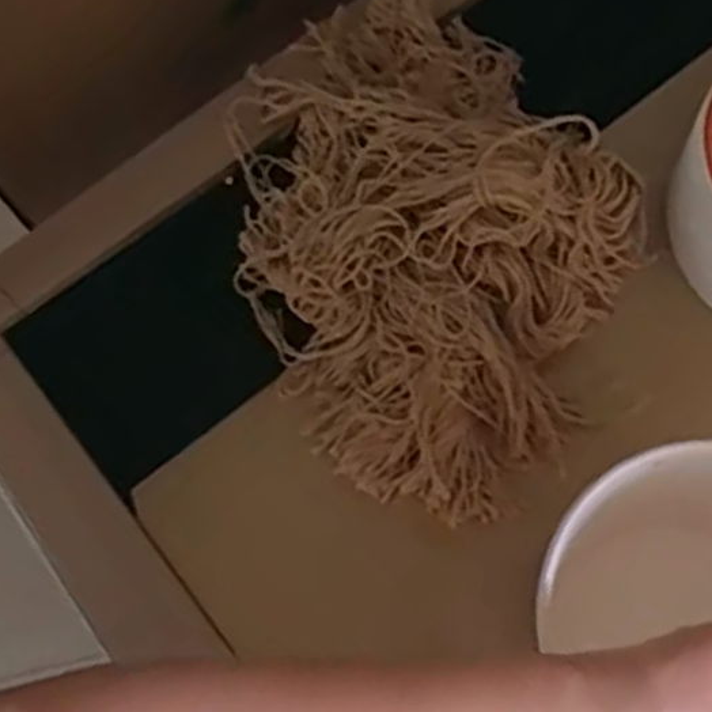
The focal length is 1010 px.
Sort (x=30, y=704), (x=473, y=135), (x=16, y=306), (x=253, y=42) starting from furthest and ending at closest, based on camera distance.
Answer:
(x=253, y=42) > (x=16, y=306) > (x=473, y=135) > (x=30, y=704)

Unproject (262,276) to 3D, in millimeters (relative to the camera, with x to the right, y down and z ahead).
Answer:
(-58, -51, 649)

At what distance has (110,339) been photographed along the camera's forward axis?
69.1cm

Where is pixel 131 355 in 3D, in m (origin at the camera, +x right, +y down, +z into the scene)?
(-0.151, -0.001, 0.703)

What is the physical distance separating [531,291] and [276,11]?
386mm

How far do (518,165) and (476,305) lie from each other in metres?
0.085

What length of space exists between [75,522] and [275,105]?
32.2 centimetres

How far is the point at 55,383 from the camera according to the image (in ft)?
2.248

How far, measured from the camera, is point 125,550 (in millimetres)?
748

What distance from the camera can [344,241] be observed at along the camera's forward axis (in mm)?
585

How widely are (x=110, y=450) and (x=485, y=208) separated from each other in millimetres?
325

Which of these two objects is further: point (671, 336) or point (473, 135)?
point (671, 336)

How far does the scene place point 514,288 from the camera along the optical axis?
58.7 centimetres

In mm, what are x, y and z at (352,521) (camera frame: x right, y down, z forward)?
(-1, 99, 613)

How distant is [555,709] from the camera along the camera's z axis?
0.371 m

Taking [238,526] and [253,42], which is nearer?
[238,526]

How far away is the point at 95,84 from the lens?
81.9 centimetres

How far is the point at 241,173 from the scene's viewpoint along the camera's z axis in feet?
2.233

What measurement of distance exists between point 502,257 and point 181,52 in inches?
15.27

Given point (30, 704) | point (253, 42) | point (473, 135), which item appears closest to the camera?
point (30, 704)

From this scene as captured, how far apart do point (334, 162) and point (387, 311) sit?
10.1 centimetres

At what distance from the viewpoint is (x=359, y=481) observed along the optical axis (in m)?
0.603

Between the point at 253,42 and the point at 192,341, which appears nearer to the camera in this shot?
the point at 192,341
